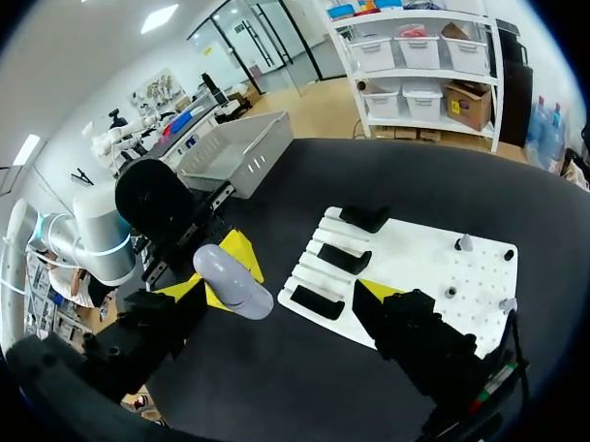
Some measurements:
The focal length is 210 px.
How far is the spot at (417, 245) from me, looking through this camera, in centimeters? About 21.7 centimetres from the camera.
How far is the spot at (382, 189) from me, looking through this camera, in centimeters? About 29.7 centimetres from the camera.
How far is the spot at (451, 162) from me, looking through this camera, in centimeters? About 26.0 centimetres from the camera.
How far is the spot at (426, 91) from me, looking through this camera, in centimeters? About 101.7 centimetres from the camera.
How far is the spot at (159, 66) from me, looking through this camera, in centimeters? About 267.3 centimetres from the camera.
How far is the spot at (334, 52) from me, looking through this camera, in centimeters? About 246.1 centimetres from the camera.
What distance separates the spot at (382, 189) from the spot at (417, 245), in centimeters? About 11.3 centimetres.
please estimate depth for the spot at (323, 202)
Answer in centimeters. 33.3 centimetres from the camera.
